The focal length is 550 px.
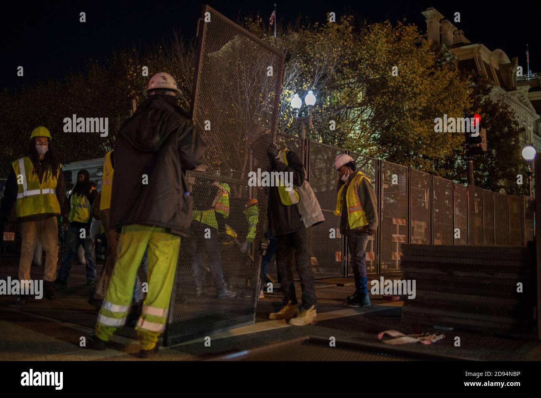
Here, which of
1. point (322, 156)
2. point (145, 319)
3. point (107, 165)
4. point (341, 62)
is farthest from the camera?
point (341, 62)

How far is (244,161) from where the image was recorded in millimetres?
5781

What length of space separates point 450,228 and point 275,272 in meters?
9.28

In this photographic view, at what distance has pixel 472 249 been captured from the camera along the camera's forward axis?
19.4ft

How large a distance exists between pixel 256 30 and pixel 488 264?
22.8 metres

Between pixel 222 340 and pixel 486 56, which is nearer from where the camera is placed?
pixel 222 340

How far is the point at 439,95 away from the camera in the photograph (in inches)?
1111

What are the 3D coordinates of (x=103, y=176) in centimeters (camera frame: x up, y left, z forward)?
(26, 190, 625)

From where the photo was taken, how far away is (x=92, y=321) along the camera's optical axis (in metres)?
5.68

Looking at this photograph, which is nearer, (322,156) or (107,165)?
(107,165)

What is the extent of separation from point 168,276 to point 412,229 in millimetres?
11488

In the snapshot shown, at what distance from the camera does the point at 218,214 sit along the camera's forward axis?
219 inches

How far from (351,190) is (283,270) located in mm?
2277

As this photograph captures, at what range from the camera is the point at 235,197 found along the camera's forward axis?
5727 mm

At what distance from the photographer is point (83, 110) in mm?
31938

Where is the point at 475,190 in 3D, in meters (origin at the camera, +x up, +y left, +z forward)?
(0.30, -7.29, 19.47)

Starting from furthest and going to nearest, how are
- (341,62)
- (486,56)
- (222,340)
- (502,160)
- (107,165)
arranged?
(486,56) → (502,160) → (341,62) → (107,165) → (222,340)

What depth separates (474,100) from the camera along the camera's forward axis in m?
37.2

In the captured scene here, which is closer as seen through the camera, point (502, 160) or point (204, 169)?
point (204, 169)

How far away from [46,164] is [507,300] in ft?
18.5

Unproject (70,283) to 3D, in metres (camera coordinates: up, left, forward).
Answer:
(-1.47, 3.48, 9.50)

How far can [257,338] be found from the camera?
511cm

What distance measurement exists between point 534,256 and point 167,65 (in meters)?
23.4
